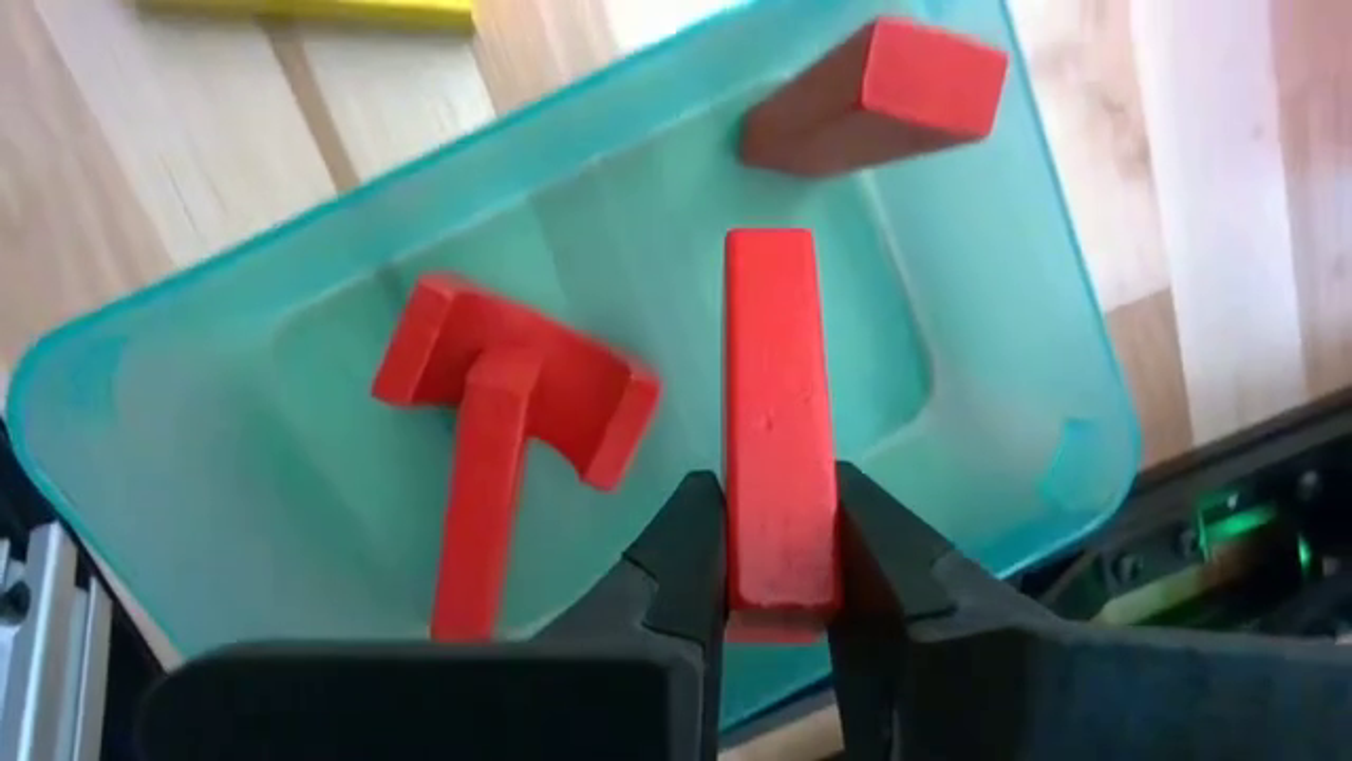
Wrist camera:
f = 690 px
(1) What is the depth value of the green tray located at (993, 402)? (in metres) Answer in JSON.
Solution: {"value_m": 0.189}
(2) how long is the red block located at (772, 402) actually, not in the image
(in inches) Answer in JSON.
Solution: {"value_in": 2.5}
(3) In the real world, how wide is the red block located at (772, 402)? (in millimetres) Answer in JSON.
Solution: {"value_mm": 15}
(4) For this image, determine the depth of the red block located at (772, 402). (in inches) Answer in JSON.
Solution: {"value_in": 3.8}
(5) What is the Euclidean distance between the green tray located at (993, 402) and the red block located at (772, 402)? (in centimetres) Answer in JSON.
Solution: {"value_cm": 11.7}
